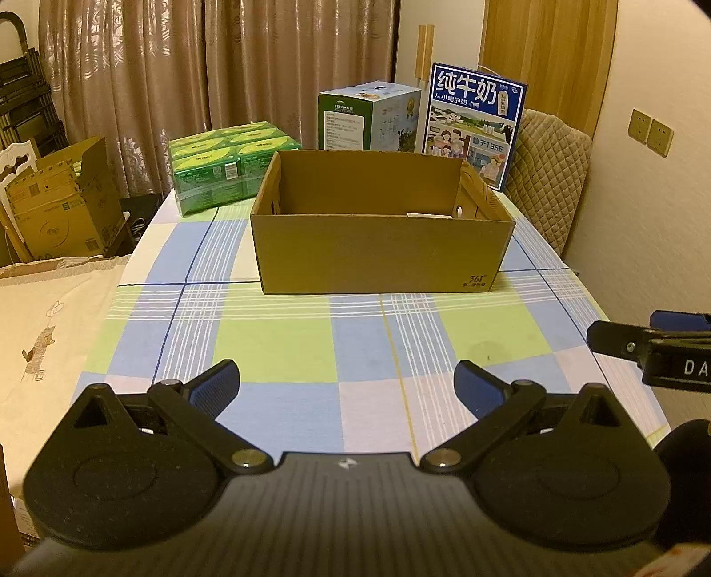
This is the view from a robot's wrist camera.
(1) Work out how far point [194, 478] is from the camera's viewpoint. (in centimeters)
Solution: Looks like 5.0cm.
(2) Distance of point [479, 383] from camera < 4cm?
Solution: no
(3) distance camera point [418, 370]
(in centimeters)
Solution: About 37.0cm.
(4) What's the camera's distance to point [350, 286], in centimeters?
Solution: I'd say 45.0cm.
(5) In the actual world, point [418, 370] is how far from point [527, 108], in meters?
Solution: 0.823m or so.
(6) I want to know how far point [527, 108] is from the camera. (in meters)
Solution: The depth is 0.743m.
